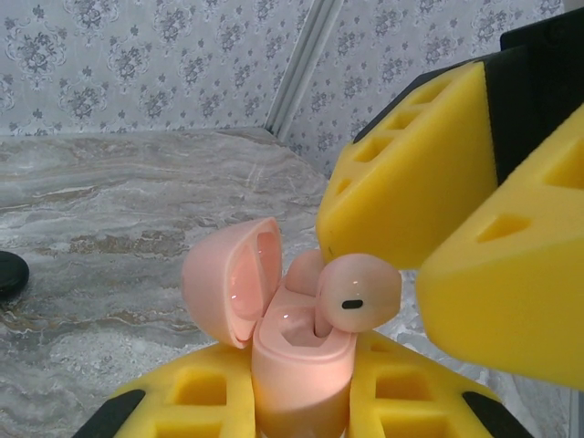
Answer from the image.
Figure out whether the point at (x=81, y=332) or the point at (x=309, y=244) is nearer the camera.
the point at (x=81, y=332)
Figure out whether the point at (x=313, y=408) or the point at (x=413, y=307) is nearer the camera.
the point at (x=313, y=408)
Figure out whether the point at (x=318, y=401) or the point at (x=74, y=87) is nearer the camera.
the point at (x=318, y=401)
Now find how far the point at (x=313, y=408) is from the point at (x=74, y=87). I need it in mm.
559 millimeters
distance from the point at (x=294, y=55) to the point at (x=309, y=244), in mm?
457 millimeters
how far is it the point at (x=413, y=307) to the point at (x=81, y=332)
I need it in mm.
413 millimeters
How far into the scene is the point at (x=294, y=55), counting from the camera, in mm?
769 millimeters
